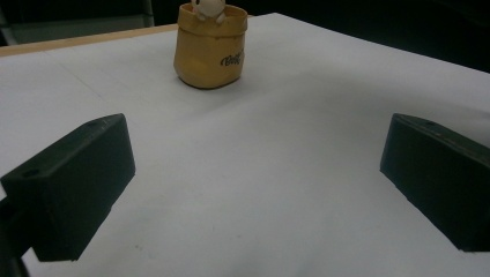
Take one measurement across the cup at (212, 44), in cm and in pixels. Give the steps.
Physical size ≈ 7.4 cm
Edges: (176, 41), (243, 47)
Size in the image = sqrt((243 - 176)^2 + (47 - 41)^2) = 67 px
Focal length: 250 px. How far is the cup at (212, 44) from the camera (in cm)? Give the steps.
Distance from the camera = focal length * physical size / size in the image = 250 * 7.4 / 67 = 27.6 cm
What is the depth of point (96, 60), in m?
0.322
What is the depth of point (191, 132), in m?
0.225
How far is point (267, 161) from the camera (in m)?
0.207
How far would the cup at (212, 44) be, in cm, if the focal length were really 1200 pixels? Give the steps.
Distance from the camera = focal length * physical size / size in the image = 1200 * 7.4 / 67 = 132.5 cm
